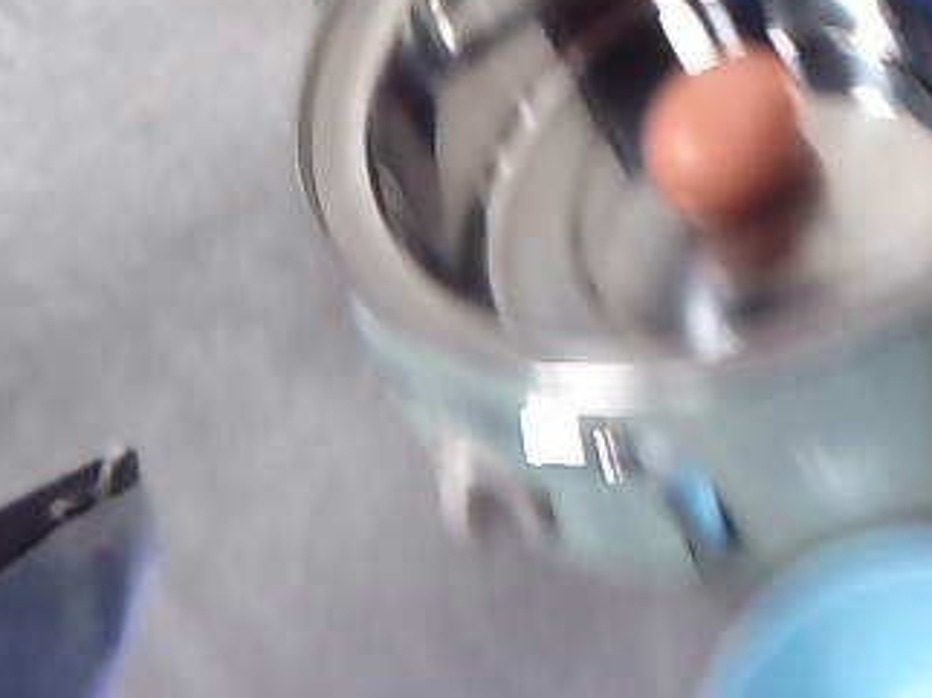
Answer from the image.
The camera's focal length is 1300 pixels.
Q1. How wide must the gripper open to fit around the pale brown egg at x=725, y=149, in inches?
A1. The true width of the pale brown egg at x=725, y=149 is 1.9 in.

